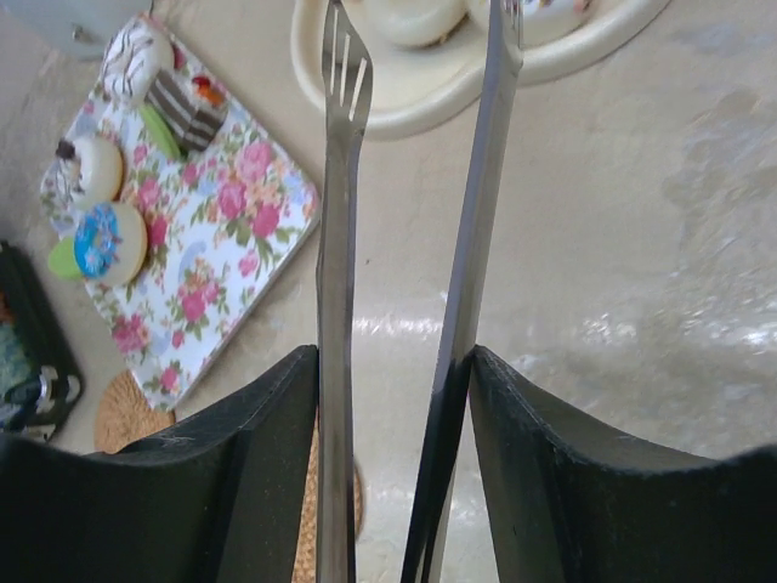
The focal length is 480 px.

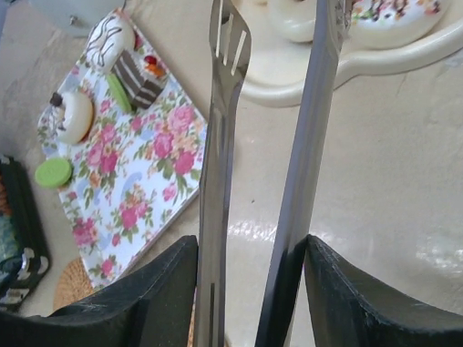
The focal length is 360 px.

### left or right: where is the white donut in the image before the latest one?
left

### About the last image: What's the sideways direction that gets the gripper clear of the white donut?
right

